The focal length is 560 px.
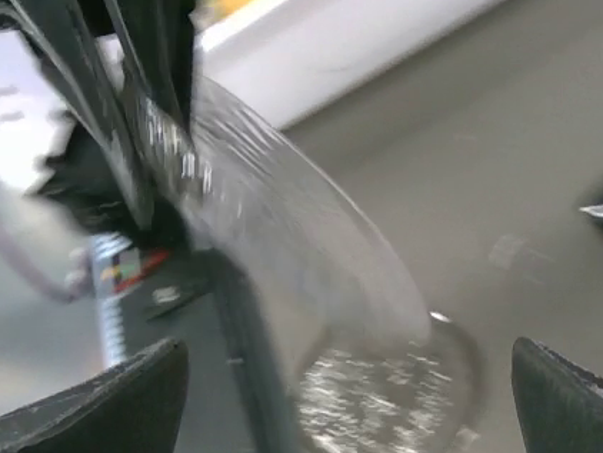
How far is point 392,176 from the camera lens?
499 millimetres

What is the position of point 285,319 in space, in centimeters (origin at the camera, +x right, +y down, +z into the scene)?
(-1.4, 8.1, 48.4)

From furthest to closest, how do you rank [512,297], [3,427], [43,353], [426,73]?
[43,353] > [426,73] > [512,297] > [3,427]

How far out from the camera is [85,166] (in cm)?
48.2

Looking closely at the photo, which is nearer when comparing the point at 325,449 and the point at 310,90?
the point at 325,449

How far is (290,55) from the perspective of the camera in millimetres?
499

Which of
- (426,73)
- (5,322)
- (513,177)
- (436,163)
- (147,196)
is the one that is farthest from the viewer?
(5,322)

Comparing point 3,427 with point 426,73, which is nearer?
point 3,427

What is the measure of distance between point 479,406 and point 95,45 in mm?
329

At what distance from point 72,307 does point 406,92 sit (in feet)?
1.341

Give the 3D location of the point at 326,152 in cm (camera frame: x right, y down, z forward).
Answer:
(2.5, -7.1, 54.9)

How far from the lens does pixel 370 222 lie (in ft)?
1.566

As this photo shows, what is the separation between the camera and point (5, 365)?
617 millimetres

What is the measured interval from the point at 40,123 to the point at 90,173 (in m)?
0.052

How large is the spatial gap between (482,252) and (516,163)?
82 mm

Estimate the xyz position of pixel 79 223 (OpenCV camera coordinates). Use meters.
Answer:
(-0.192, -0.001, 0.512)

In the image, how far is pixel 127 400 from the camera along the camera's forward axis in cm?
11.1

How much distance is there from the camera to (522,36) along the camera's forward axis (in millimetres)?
502

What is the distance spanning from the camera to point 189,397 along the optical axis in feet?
1.603

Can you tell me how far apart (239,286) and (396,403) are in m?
0.192

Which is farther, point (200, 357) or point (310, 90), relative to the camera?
point (310, 90)

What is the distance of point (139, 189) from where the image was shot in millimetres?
175

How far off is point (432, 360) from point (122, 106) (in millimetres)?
310
